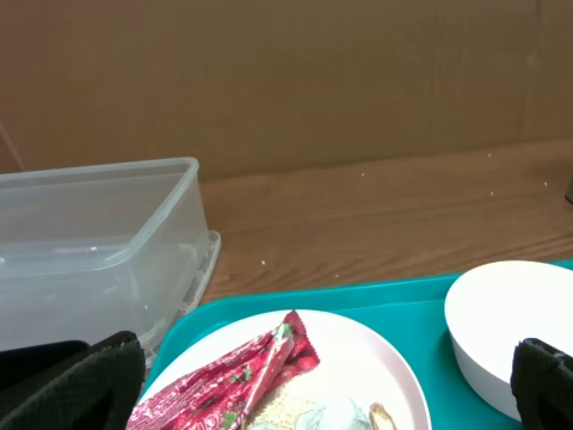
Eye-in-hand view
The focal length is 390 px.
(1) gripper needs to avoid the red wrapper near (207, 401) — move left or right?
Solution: right
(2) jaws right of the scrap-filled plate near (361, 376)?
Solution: no
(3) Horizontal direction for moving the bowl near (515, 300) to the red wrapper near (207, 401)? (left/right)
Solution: left
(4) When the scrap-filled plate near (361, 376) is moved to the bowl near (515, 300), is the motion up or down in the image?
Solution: up
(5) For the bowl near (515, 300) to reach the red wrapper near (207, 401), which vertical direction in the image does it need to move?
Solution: down
